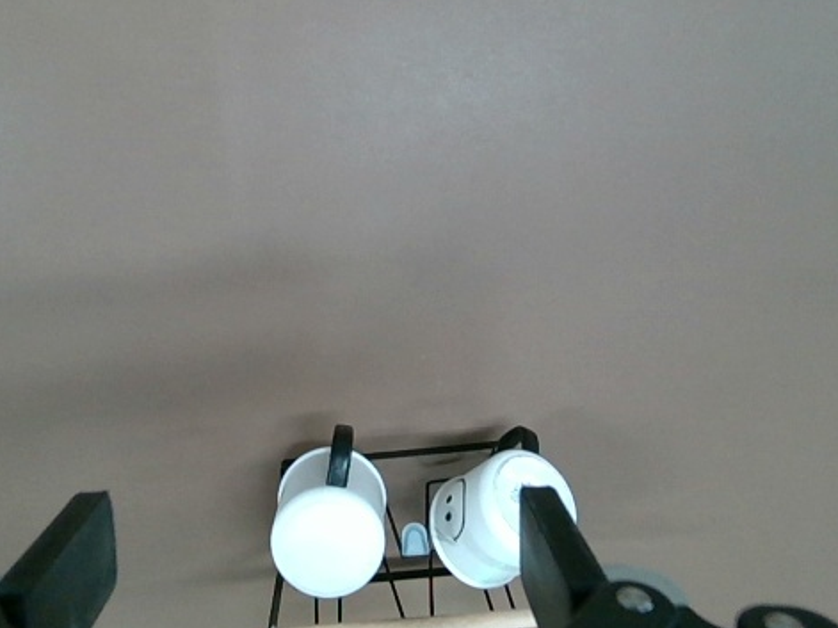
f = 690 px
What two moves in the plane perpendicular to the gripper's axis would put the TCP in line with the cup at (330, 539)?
left by 0.5 inches, down by 8.0 inches
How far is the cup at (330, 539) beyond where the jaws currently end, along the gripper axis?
13.4 inches
